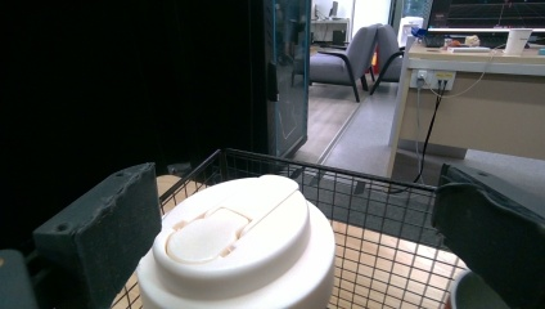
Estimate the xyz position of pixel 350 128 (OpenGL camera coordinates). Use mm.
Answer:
(654, 218, -2336)

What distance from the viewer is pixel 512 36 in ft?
3.77

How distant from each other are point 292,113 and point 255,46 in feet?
2.09

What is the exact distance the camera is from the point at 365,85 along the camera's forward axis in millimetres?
3418

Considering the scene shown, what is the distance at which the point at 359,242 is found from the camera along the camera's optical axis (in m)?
0.36

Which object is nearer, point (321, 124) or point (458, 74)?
point (458, 74)

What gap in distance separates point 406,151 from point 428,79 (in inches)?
31.19

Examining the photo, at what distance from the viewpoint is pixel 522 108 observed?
1.14m

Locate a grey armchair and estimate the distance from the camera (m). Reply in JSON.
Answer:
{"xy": [347, 59], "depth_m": 3.015}

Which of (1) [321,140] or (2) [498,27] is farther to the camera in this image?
(1) [321,140]

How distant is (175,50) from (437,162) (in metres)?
1.68

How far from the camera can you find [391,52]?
3.18m

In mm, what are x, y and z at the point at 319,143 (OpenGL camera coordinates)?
(352, 79, -2079)

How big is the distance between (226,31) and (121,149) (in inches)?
26.68

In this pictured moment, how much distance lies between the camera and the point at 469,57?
1149 mm

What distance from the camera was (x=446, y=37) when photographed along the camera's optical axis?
137.2 cm

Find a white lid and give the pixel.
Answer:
[238, 251]

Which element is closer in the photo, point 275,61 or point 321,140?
point 275,61

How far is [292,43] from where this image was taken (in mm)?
1555
